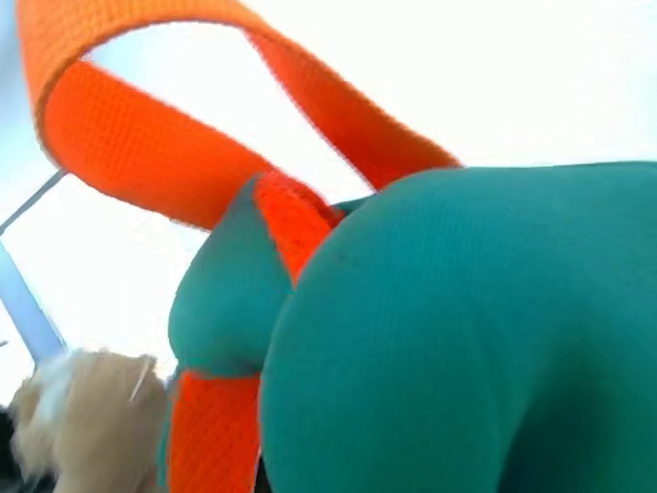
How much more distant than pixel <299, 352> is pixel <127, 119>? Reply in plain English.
Pixel <127, 119> sits 4 centimeters further back.
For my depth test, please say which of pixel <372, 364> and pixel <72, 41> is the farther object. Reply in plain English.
Pixel <72, 41> is farther.
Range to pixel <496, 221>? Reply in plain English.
Close to 6 centimeters.
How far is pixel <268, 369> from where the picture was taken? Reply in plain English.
It's 6 centimeters away.
